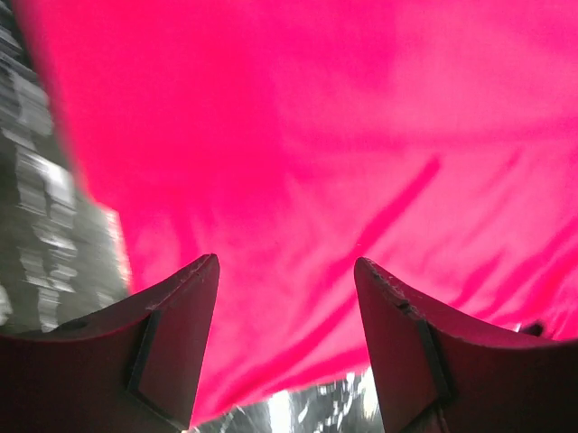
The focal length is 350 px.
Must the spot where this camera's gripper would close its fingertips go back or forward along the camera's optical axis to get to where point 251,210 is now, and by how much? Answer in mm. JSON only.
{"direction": "forward", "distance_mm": 83}

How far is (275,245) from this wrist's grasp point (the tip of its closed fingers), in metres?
0.097

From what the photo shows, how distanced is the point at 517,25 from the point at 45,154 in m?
0.302

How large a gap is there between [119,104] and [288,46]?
3.93 inches

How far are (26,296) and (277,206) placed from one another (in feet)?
0.549

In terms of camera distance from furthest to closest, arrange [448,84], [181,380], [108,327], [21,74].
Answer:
[448,84] → [21,74] → [181,380] → [108,327]

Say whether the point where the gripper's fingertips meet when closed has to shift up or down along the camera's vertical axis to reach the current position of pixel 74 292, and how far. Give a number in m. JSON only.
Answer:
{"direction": "down", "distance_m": 0.028}

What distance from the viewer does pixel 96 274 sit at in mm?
223

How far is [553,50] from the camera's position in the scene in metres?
0.244

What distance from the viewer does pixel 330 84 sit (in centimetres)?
21.6

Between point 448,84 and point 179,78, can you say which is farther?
point 448,84

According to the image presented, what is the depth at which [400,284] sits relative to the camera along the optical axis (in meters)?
0.109

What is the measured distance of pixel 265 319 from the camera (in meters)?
0.266

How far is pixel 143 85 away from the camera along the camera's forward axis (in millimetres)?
191

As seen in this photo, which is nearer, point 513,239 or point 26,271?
point 26,271

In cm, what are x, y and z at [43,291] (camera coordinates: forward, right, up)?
(21.9, -15.5, -4.5)

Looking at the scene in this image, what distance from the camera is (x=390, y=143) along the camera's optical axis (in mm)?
240

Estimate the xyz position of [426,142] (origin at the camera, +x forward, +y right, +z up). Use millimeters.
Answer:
(247, 96, 54)

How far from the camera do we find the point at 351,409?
13.18 inches

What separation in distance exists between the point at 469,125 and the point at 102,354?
0.870 feet

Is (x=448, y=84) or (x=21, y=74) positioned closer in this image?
(x=21, y=74)

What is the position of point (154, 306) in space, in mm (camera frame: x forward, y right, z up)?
(89, -35, -22)

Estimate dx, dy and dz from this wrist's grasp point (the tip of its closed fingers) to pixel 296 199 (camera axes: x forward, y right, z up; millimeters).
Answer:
(88, 6, 33)

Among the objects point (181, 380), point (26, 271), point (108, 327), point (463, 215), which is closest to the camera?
point (108, 327)

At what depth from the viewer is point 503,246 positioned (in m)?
0.302

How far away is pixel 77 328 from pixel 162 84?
15.9 centimetres

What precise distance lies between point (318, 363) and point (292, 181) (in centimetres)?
16.2
